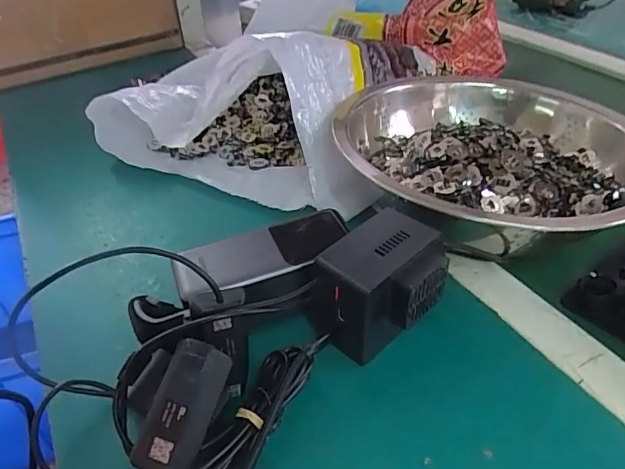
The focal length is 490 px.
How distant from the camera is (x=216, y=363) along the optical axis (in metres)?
0.256

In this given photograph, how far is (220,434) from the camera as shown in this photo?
0.266m

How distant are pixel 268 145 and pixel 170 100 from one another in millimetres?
129

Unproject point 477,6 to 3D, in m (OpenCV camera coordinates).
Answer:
(0.202, -0.278, 0.618)

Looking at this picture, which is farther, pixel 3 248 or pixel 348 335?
pixel 3 248

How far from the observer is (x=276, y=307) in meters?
0.287

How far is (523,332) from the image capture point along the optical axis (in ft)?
1.107

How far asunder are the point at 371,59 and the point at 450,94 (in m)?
0.086

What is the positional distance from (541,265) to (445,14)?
390 millimetres

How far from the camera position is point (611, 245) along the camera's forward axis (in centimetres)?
38.8

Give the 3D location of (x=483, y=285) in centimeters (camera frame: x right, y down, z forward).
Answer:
(13.2, 4.0, 37.7)

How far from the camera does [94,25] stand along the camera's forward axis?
831 mm

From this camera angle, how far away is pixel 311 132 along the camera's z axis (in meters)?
0.421

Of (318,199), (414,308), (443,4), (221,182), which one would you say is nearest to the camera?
(414,308)

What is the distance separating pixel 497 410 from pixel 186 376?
18.8 cm

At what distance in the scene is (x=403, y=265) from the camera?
0.290 meters

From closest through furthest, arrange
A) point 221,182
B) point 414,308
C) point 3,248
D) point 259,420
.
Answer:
1. point 259,420
2. point 414,308
3. point 221,182
4. point 3,248

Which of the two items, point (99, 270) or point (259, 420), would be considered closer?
point (259, 420)

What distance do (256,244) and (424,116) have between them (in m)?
0.248

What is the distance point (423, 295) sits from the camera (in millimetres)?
295

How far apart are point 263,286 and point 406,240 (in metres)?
0.098

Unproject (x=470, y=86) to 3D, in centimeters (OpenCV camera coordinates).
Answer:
(16.3, -15.1, 51.4)

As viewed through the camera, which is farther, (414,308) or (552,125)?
(552,125)
